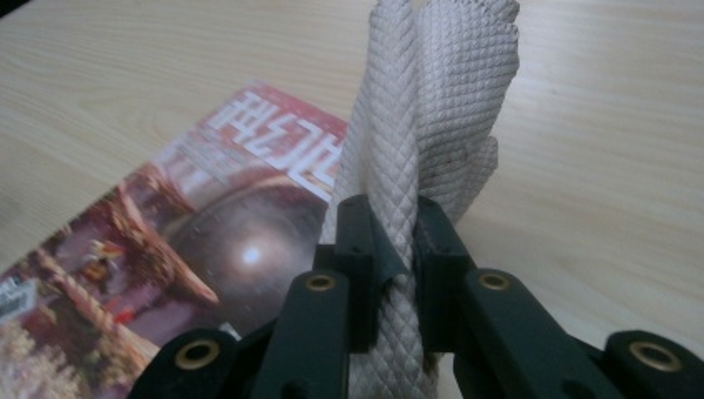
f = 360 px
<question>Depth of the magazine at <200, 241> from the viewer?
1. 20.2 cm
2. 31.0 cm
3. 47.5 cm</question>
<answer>1. 20.2 cm</answer>
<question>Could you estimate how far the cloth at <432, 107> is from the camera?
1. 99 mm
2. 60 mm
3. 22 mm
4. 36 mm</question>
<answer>1. 99 mm</answer>
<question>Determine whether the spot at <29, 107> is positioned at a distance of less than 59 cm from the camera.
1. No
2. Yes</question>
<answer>2. Yes</answer>
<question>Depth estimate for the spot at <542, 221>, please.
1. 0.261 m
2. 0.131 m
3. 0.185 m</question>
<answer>3. 0.185 m</answer>
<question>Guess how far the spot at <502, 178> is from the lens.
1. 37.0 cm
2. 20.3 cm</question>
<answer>2. 20.3 cm</answer>
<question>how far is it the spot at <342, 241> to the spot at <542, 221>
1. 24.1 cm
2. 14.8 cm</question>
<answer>2. 14.8 cm</answer>
